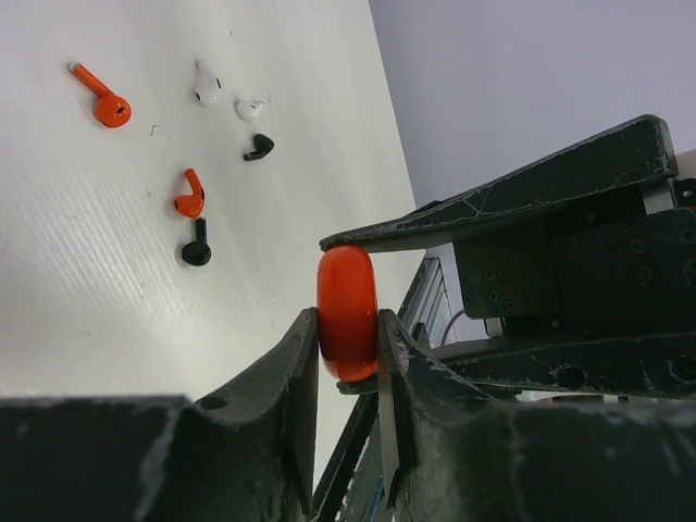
(1) is pixel (249, 209) closer than 20 cm to the camera
True or false?
Solution: False.
(2) i need the depth for pixel (409, 127)
In cm, please.
Solution: 74.6 cm.
(3) Less than 28 cm between the lens and pixel (635, 303)? True or false?
Solution: True.
(4) Work out whether pixel (173, 161) or pixel (244, 197) is the more distant one.
Solution: Pixel (244, 197).
(5) What is the depth value of pixel (38, 384)? In cm, please.
Solution: 17.5 cm.
